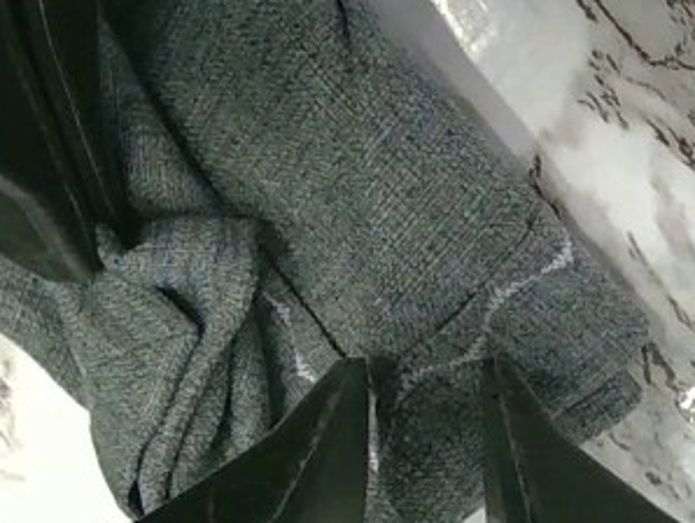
Q1. Which is at a greater distance from the camera, the surface at (528, 421) or the surface at (362, 155)?
A1. The surface at (362, 155).

Q2. How far is the surface at (528, 421) from the surface at (656, 89)? Roughly is fine. Spell it out.
A2. Six centimetres.

Q3. What's the depth of the surface at (218, 31) in this frame? Roughly is fine. Spell it out.
A3. Fifteen centimetres.

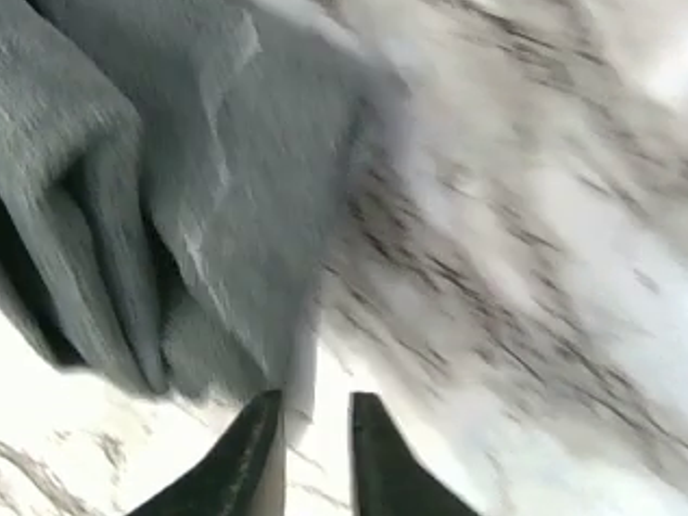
Q4. Which is at a greater distance from the camera, the surface at (239, 441) or the surface at (11, 252)?
A4. The surface at (11, 252).

Q5. How far is the surface at (561, 454) from the surface at (398, 462)? Roughly is fine. Spell it out.
A5. Eight centimetres.

Q6. What's the depth of the surface at (561, 454) in this frame? Roughly is fine. Spell it out.
A6. Eighteen centimetres.

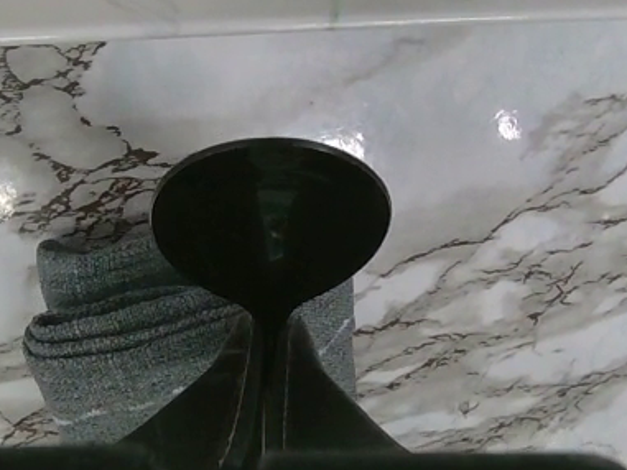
Q7. Which is at a greater distance from the camera, the surface at (46, 194) or the surface at (575, 309)?
A7. The surface at (575, 309).

Q8. How far is the surface at (427, 391) from the surface at (111, 104)? Roughly is fine. Spell it out.
A8. Fourteen centimetres.

Q9. What's the depth of the surface at (111, 104) in this frame? Roughly is fine. Spell it out.
A9. Fifteen centimetres.

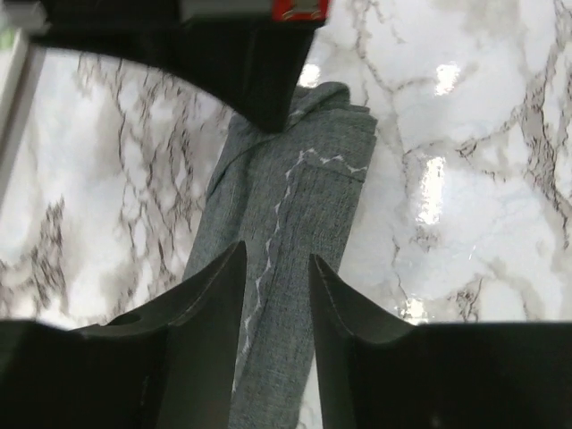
Q10. Which is at a greater distance from the camera, the surface at (195, 358) or the surface at (222, 377)?
A10. The surface at (222, 377).

Q11. How far is the surface at (179, 238) from the surface at (172, 37)? Roughly is fine. Spell it out.
A11. Twelve centimetres.

Q12. What's the depth of the surface at (345, 139) in this frame? Roughly is fine. Spell it out.
A12. Nineteen centimetres.

